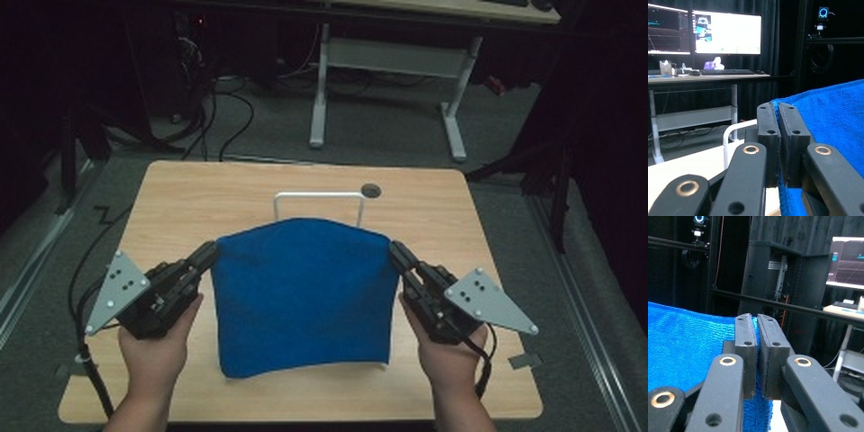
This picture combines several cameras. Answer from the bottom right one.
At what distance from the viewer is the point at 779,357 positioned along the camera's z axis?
0.262 feet

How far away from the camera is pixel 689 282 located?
1.476m

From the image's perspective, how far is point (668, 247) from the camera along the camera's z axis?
1204mm

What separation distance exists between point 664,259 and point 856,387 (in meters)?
1.896

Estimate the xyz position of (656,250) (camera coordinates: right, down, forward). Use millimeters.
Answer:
(-642, -475, 1204)

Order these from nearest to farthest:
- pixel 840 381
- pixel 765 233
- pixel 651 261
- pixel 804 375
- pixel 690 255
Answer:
pixel 804 375, pixel 651 261, pixel 690 255, pixel 840 381, pixel 765 233

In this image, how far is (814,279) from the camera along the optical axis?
1.693 metres

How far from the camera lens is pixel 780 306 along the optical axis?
125.8cm

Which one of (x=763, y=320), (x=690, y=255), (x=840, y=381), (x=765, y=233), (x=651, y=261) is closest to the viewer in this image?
(x=763, y=320)

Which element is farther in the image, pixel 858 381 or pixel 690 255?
pixel 858 381

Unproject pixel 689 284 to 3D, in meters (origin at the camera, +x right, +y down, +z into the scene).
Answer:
(-0.520, -0.308, 1.493)

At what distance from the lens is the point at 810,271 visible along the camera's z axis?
178.1 centimetres

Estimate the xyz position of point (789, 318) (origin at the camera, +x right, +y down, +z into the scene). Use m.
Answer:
(0.358, -0.063, 2.154)

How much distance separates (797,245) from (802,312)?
1238 millimetres

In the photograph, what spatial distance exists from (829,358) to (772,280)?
38.65 inches

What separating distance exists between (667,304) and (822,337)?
4.901 ft

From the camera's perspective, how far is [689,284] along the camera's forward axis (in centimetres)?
148.3

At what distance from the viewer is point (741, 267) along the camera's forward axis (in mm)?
1469

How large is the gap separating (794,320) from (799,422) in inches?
79.22

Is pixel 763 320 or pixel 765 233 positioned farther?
pixel 765 233

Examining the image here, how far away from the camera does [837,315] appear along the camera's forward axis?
1.107m

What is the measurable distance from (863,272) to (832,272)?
0.654 ft

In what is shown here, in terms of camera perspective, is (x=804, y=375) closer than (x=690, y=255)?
Yes
